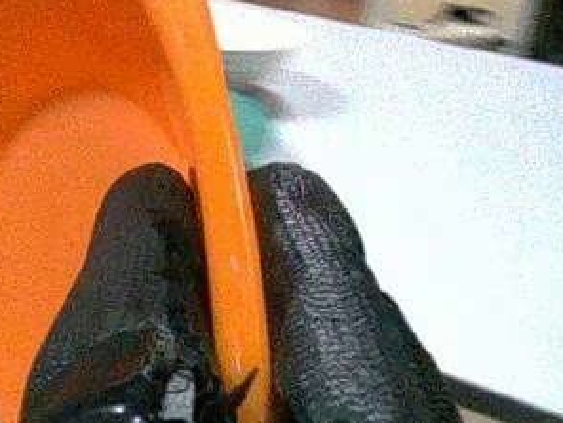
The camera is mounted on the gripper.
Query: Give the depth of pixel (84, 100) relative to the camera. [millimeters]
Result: 144
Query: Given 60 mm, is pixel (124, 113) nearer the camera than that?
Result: No.
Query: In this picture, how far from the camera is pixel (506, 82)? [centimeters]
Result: 88.4
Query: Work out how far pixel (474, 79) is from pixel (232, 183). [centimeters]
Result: 85.3
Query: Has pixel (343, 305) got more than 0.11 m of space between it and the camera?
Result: No.
